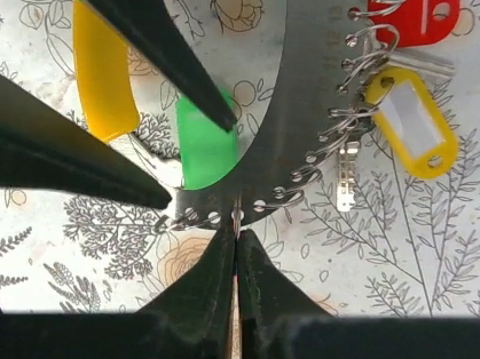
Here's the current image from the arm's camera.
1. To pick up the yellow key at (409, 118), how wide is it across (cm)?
2.2cm
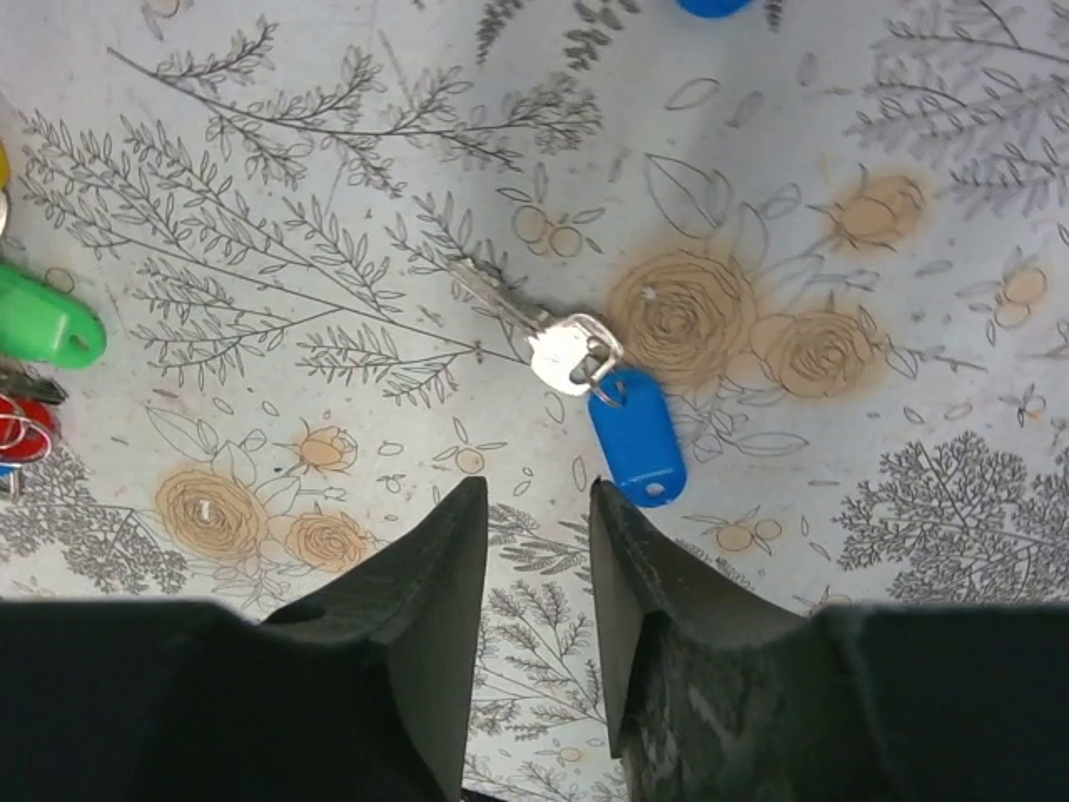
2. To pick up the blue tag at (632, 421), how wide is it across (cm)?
2.1cm
